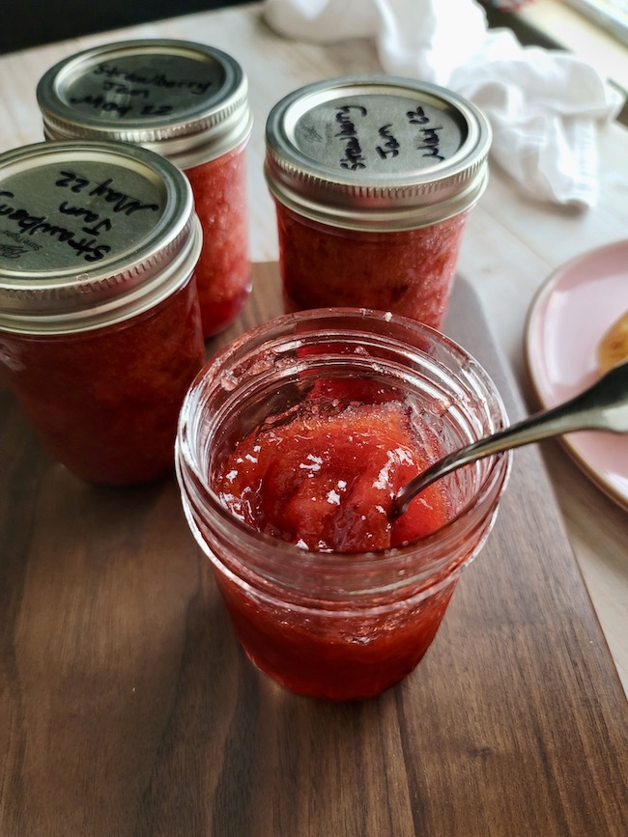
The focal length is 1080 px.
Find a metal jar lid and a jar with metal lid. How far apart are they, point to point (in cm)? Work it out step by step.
Metal jar lid: at (377, 153), depth ≈ 30.4 cm
Jar with metal lid: at (176, 129), depth ≈ 31.7 cm
Offset in the image plane ≈ 5.9 cm
Depth offset = 31.7 - 30.4 = 1.3 cm
Distance = √(offset in the image plane² + depth offset²) = √(5.9² + 1.3²) = 6.0 cm
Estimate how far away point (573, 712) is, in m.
0.28
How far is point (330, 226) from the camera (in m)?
0.30
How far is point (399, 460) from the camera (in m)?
0.27
